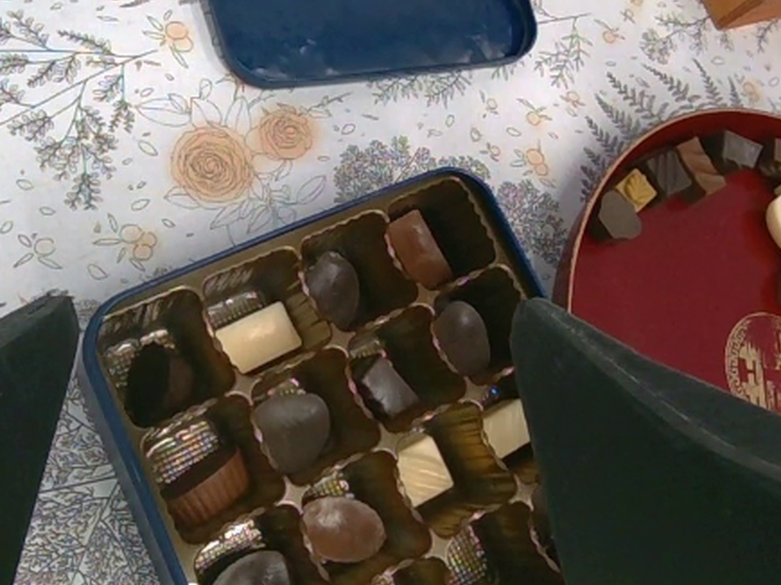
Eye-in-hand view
distance left right from fingers to the red plate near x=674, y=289?
(A) left by 8.0 inches
(B) right by 8.0 inches
B
How far ahead of the fingertips, along the approach axis, is the red plate?
(A) 9.5 inches
(B) 6.1 inches
B
